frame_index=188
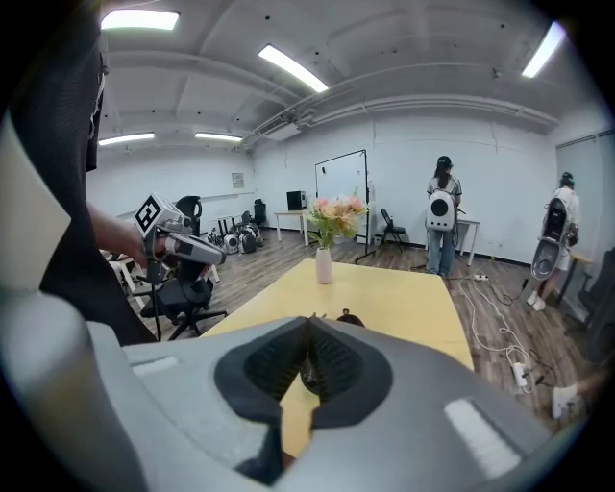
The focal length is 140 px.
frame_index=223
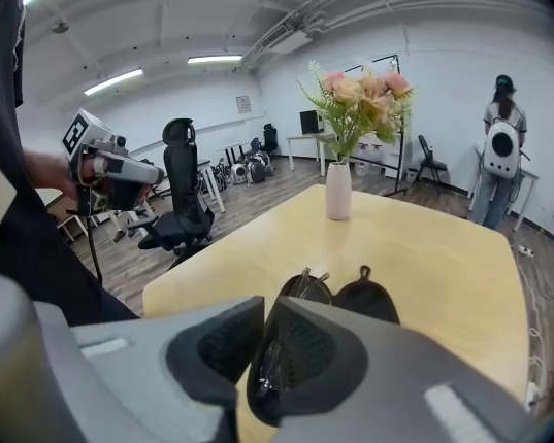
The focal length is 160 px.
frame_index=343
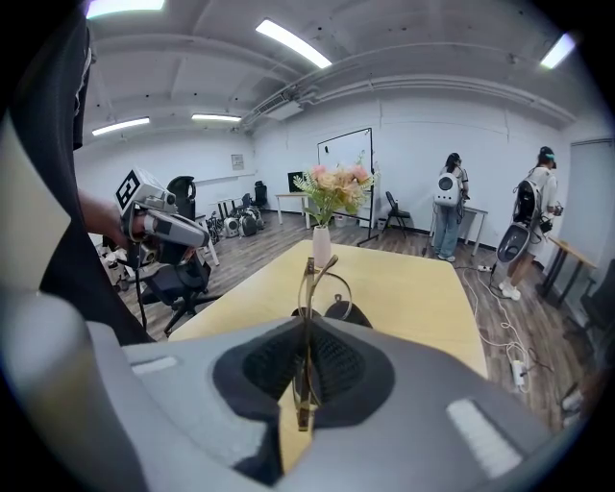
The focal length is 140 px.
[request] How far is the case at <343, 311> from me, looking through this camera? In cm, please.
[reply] The case at <343, 311> sits about 25 centimeters away.
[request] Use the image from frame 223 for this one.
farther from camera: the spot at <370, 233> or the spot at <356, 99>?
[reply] The more distant is the spot at <370, 233>.
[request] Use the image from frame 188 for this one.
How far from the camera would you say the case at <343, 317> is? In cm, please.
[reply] Its depth is about 32 centimeters.
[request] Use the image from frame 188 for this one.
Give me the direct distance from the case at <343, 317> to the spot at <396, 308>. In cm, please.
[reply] About 16 centimeters apart.
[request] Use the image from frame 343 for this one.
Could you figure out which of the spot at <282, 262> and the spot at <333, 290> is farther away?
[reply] The spot at <282, 262> is more distant.
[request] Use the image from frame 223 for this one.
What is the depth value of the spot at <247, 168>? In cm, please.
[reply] Roughly 318 centimeters from the viewpoint.
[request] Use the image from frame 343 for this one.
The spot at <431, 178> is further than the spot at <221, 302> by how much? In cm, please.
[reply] Roughly 172 centimeters farther from the camera.
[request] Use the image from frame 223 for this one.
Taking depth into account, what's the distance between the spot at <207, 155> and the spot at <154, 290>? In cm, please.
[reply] They're about 477 centimeters apart.
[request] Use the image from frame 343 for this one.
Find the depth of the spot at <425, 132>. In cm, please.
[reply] Around 181 centimeters.
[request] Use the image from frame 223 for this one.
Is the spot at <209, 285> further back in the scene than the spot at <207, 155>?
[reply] no
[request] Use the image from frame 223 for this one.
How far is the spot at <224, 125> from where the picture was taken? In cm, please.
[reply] Roughly 416 centimeters.
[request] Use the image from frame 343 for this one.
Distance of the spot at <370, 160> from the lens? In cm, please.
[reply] The depth is 179 centimeters.
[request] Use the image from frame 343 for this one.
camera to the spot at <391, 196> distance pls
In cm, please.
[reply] Around 251 centimeters.
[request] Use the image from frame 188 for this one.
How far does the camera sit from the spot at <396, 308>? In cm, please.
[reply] Roughly 35 centimeters.
